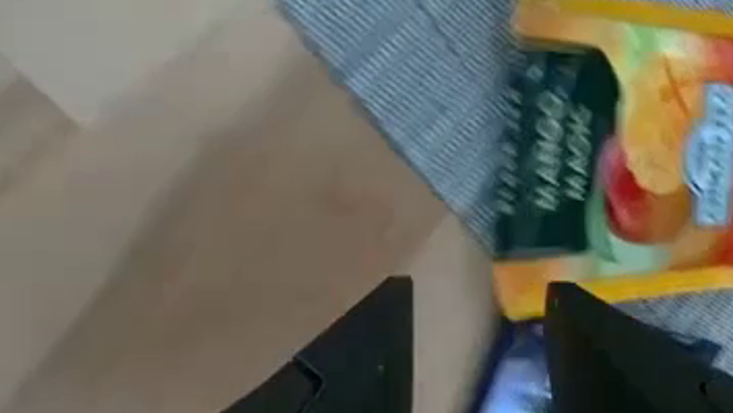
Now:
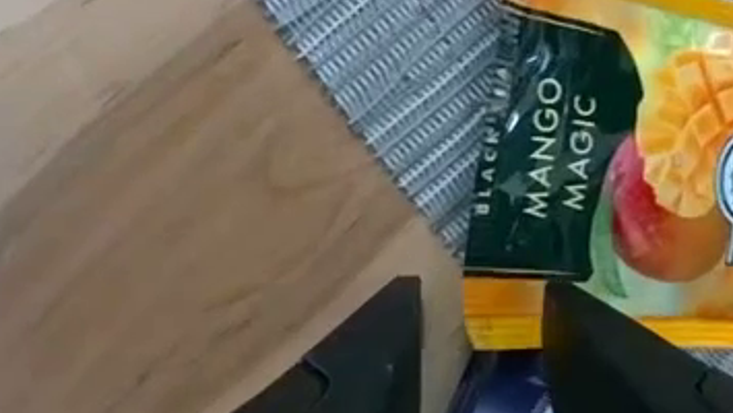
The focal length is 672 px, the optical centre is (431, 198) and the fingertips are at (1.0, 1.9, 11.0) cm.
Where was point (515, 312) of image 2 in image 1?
[531, 289]
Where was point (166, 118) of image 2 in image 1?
[250, 154]
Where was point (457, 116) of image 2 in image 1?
[479, 131]
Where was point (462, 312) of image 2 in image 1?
[492, 286]
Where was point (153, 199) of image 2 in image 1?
[246, 219]
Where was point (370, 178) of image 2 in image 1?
[412, 187]
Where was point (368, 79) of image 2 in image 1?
[407, 107]
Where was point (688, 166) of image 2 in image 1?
[660, 152]
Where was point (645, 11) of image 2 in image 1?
[621, 28]
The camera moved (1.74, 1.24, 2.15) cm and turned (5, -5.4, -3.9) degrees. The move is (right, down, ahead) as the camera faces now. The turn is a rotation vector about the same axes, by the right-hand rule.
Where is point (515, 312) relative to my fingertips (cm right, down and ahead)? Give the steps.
In image 1: (531, 289)
Lens distortion: small
Corrected for the turn = (531, 289) rotated by (-5, 5.4, 3.9) degrees = (590, 361)
Shift in x = 590 - 515 = 75 px
Pixels from centre = 590 - 431 = 159 px
Depth = (focal length * move right - pixels from centre * move ahead) / shift = (672 * 1.74 - 159 * 2.15) / 75 = (1169.28 - 341.85) / 75 = 827.43 / 75 = 11.0 cm
Right of the camera = (x - centre x) * depth / focal length = (515 - 431) * 11.0 / 672 = 1.4 cm
Down from the camera = (y - centre y) * depth / focal length = (312 - 198) * 11.0 / 672 = 1.9 cm
From the fingertips = (right, down, depth) - fingertips = (1.4, 1.9, 11.0) - (1.0, 1.9, 11.0) = (0.4, 0.0, 0.0) cm
Would the fingertips close on that exact spot? yes
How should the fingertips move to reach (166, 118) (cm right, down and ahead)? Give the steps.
In image 1: (250, 154)
Lens distortion: small
Corrected for the turn = (250, 154) rotated by (-5, 5.4, 3.9) degrees = (318, 203)
Shift in x = 318 - 166 = 152 px
Pixels from centre = 318 - 431 = -113 px
Depth = (focal length * move right - pixels from centre * move ahead) / shift = (672 * 1.74 - (-113) * 2.15) / 152 = (1169.28 - (-242.95)) / 152 = 1412.23 / 152 = 9.3 cm
Right of the camera = (x - centre x) * depth / focal length = (166 - 431) * 9.3 / 672 = -3.7 cm
Down from the camera = (y - centre y) * depth / focal length = (118 - 198) * 9.3 / 672 = -1.1 cm
From the fingertips = (right, down, depth) - fingertips = (-3.7, -1.1, 9.3) - (1.0, 1.9, 11.0) = (-4.7, -3.0, -1.7) cm
Would the fingertips close on that exact spot? no
